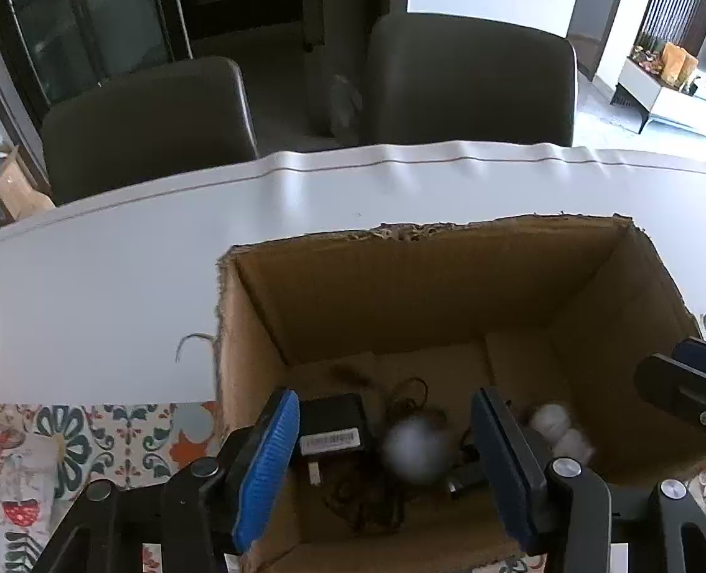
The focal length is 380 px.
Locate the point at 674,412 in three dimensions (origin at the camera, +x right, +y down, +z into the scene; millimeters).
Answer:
(113, 44, 94)

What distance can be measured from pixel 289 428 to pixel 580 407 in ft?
0.828

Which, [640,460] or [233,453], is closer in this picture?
[233,453]

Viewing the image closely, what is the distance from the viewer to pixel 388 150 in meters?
0.450

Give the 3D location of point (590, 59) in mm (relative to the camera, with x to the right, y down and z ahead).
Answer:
(1906, -1917, 2299)

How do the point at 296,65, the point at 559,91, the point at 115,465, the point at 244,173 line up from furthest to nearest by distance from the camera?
the point at 296,65 → the point at 559,91 → the point at 244,173 → the point at 115,465

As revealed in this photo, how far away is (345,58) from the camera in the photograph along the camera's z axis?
4.172 feet

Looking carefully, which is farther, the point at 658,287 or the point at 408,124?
the point at 408,124

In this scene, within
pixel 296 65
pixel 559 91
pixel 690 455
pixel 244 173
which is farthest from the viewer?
pixel 296 65

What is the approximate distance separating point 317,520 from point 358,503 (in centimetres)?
3.1

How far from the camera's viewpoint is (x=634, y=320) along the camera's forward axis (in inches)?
7.51

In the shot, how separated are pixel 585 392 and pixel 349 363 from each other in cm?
18.7

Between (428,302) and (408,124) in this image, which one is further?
(408,124)

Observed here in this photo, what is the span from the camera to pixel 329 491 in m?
0.234

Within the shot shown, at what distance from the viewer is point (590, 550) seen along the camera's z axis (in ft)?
0.150

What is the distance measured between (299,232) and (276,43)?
2623 millimetres

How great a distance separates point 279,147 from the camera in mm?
1589

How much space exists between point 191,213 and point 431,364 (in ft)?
1.015

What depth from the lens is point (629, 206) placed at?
40.1 centimetres

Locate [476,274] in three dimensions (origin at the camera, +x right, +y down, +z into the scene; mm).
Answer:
(71, -7, 212)

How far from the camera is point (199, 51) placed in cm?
237.4

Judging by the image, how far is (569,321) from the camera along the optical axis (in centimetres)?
26.4

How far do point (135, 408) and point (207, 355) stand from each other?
84 millimetres
